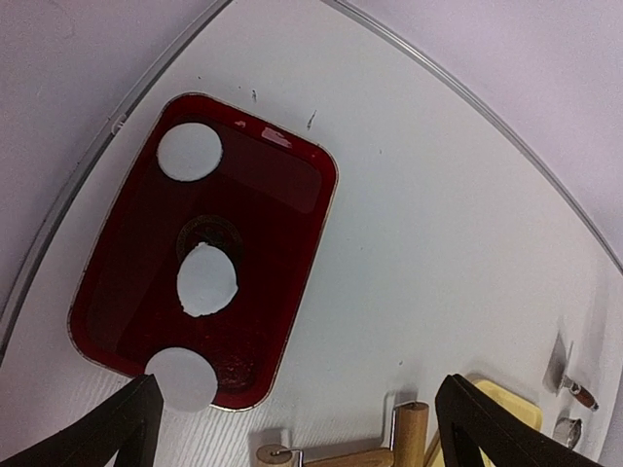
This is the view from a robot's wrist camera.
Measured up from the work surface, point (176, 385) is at 2.2cm.
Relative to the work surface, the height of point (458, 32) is 5.7cm.
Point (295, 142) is 1.6cm above the work surface.
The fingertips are 18.1cm off the work surface.
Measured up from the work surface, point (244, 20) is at 0.0cm.
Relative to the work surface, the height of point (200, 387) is 1.9cm.
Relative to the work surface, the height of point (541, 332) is 0.0cm.
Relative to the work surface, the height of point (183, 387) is 2.2cm.
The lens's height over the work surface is 27.8cm.
